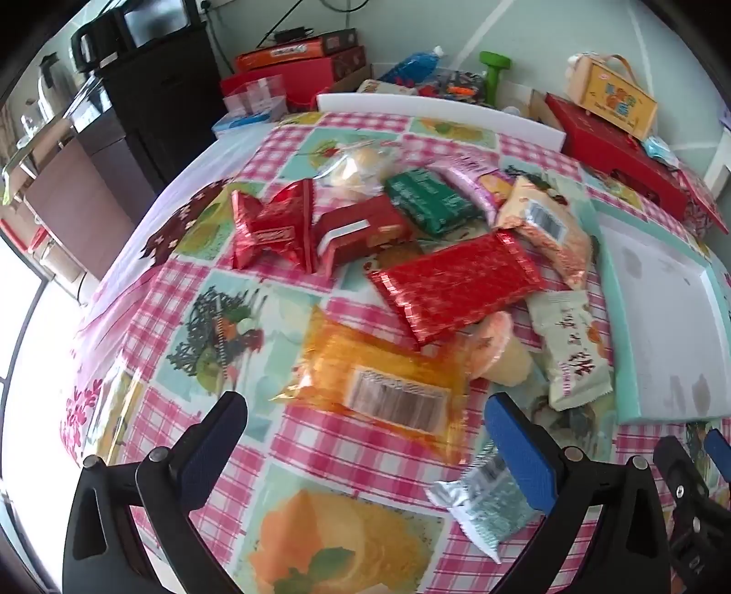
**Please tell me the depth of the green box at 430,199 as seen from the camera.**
approx. 22.1 centimeters

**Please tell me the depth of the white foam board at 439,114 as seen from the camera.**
approx. 33.8 centimeters

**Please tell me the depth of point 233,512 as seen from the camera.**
approx. 13.7 centimeters

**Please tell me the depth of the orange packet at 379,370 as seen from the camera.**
approx. 13.3 centimeters

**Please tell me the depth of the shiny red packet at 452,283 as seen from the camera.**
approx. 17.2 centimeters

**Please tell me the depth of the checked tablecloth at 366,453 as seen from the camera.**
approx. 15.6 centimeters

